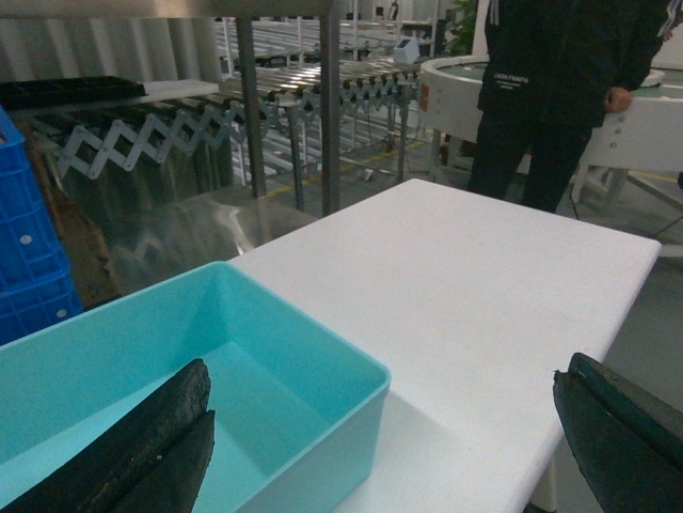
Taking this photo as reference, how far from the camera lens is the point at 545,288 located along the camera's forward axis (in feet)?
1.993

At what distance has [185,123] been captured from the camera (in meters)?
1.550

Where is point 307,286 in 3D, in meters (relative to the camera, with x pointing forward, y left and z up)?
(0.612, 0.063, -0.026)

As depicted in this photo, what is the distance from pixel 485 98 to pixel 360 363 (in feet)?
4.592

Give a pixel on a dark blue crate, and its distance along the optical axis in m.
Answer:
(27,258), 0.504 m

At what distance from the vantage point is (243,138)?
68.56 inches

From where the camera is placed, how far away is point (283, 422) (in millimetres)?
396

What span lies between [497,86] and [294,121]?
0.847m

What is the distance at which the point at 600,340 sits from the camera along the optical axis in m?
0.509

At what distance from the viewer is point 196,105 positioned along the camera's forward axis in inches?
63.52

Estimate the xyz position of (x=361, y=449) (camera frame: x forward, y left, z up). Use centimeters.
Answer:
(31.8, -0.6, -13.3)

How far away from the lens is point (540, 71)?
4.376ft

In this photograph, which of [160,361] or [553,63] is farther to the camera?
[553,63]

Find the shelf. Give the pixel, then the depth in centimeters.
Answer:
(326, 108), 117.0 centimeters

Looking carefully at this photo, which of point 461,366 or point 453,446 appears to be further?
point 461,366

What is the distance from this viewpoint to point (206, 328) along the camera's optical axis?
0.463 metres

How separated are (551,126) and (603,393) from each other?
152.0 centimetres

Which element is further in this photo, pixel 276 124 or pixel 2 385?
pixel 276 124

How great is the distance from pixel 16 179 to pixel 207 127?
51.53 inches

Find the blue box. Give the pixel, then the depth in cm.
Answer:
(267, 375), 44.5 cm
